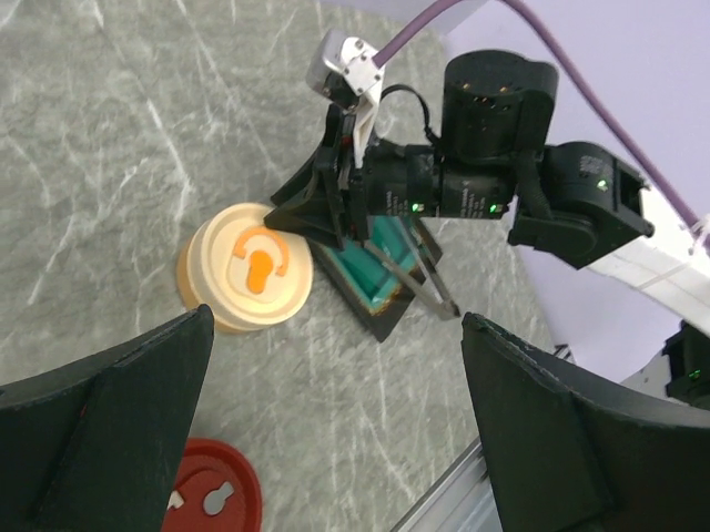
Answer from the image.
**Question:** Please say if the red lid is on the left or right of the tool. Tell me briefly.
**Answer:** Left, I think.

